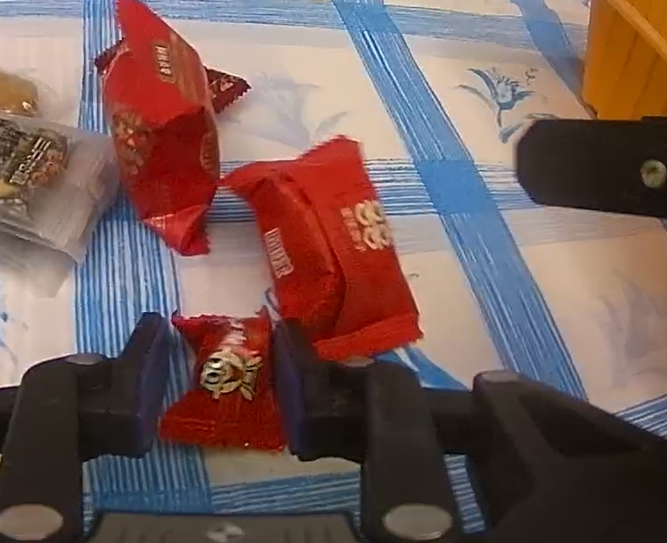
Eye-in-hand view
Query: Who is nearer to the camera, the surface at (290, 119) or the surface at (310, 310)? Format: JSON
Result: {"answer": "surface at (310, 310)"}
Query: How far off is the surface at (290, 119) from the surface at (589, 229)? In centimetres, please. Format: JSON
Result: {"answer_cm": 12.7}
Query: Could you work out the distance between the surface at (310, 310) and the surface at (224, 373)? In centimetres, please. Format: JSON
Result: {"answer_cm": 3.4}
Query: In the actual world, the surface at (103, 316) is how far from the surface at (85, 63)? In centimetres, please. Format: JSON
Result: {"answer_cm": 11.2}
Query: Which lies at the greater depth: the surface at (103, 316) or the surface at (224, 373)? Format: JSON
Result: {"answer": "surface at (103, 316)"}
